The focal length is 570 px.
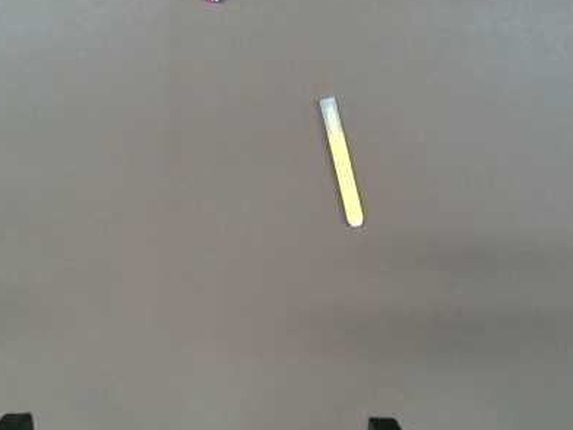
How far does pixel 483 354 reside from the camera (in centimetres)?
63.4

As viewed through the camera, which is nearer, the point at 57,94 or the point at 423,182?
the point at 57,94

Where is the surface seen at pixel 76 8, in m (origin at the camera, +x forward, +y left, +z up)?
(0.528, 0.200, 0.198)

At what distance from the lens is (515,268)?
0.61 metres

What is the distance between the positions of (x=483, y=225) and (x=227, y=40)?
0.32 meters

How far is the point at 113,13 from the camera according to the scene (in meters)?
0.53

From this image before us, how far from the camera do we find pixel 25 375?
0.60 metres

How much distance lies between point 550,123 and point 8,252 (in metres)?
0.57

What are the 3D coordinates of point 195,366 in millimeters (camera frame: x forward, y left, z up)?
(615, 101, -167)

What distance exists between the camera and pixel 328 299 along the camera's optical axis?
23.93 inches

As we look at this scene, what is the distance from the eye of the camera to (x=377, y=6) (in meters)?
0.55

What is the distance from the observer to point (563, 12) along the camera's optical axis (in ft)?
1.84

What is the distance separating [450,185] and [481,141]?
2.05 inches

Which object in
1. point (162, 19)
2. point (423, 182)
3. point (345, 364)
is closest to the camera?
point (162, 19)

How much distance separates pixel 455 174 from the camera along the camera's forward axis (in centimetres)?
58.8

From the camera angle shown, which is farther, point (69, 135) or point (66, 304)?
point (66, 304)

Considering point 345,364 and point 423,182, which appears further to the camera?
point 345,364

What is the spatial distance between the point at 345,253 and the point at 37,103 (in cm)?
34.8

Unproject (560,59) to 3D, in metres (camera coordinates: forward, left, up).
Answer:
(0.570, -0.265, 0.151)

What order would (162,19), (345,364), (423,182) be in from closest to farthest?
(162,19)
(423,182)
(345,364)

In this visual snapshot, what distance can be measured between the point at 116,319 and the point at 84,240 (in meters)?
0.09

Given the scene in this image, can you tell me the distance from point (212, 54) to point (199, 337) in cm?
29.5

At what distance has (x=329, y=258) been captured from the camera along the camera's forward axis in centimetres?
59.8
